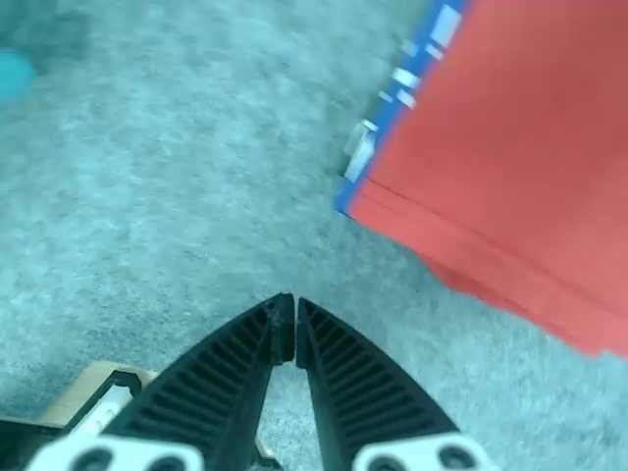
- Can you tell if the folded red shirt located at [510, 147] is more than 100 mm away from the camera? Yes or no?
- yes
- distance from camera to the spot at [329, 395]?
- approx. 95 mm
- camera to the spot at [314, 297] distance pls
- approx. 246 mm
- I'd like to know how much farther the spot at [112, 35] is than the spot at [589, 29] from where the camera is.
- approx. 40 mm
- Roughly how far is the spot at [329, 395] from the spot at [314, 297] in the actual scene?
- approx. 152 mm
